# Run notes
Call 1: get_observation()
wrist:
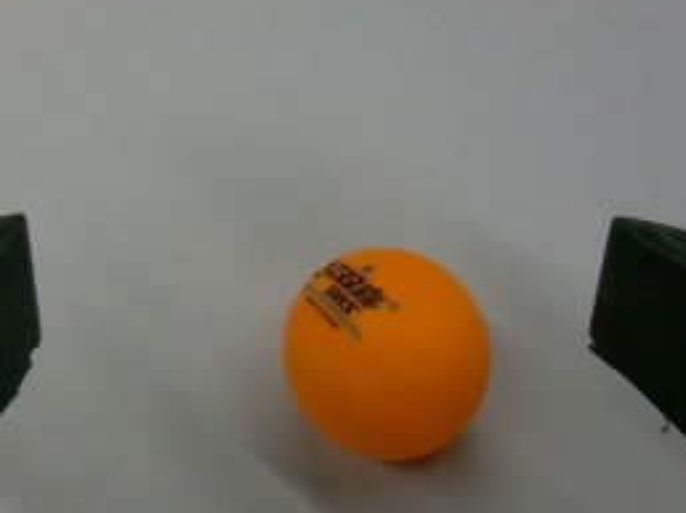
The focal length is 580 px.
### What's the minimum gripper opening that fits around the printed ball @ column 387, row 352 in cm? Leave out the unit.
3.8

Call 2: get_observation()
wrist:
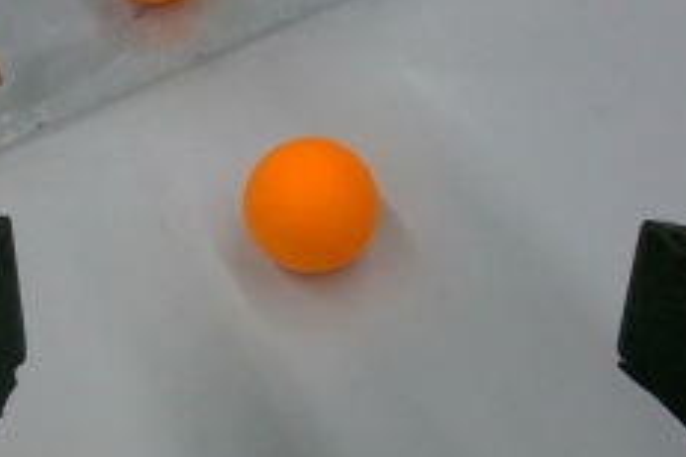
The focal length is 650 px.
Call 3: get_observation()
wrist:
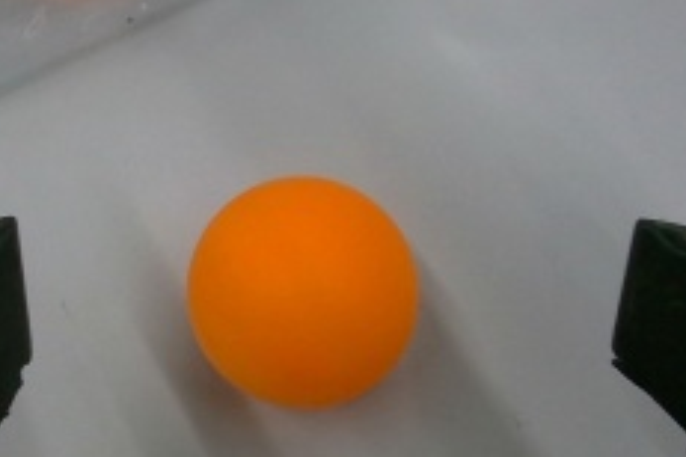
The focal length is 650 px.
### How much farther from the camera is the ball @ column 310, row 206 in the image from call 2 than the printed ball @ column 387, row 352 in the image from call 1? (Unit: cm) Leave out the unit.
8.1

